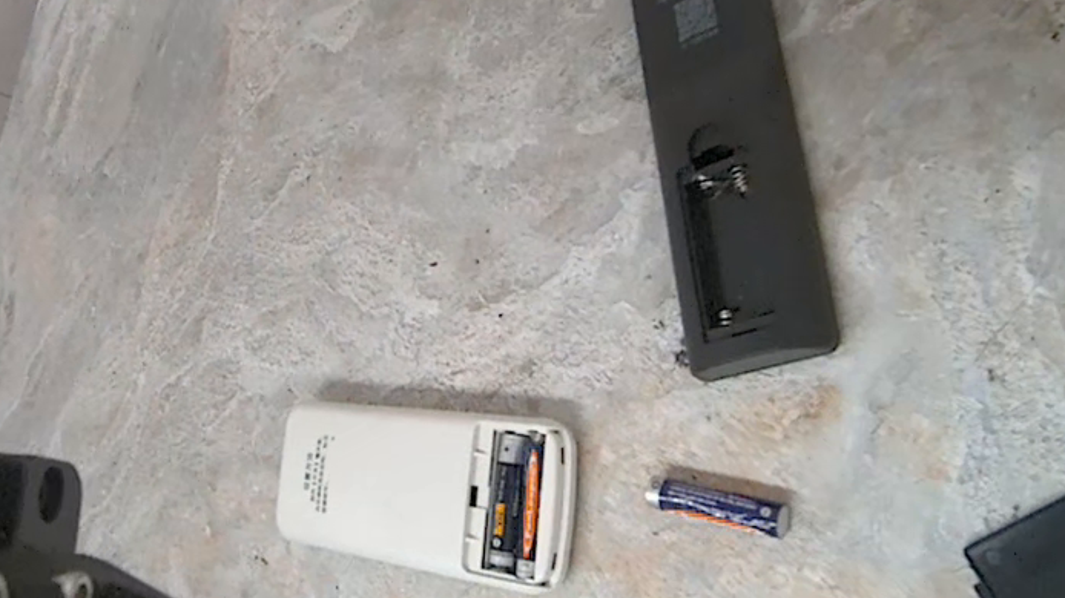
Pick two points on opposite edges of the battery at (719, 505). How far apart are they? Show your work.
Real size ~ 3.9 cm
Opposite edges: (652, 491), (783, 520)
Size in pixels = sqrt((783 - 652)**2 + (520 - 491)**2) = 134 px
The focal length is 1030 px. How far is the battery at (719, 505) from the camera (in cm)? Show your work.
Distance from the camera = focal length * real size / size in pixels = 1030 * 3.9 / 134 = 30.0 cm
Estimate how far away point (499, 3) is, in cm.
41.8
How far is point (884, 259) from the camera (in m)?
0.300
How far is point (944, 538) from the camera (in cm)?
27.8
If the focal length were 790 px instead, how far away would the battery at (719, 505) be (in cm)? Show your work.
Distance from the camera = focal length * real size / size in pixels = 790 * 3.9 / 134 = 23.0 cm
